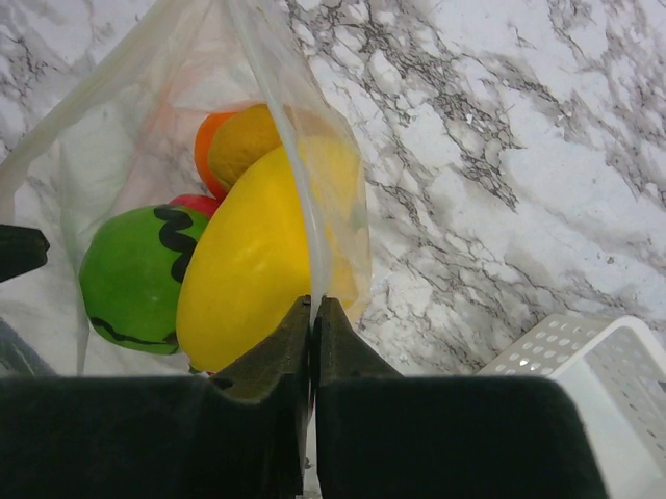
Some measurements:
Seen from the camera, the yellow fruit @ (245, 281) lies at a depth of 16 cm.
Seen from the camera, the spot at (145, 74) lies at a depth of 33 cm.
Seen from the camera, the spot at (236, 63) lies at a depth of 33 cm.
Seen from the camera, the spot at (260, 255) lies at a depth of 16 cm.
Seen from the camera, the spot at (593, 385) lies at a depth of 37 cm.
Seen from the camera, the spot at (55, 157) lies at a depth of 32 cm.
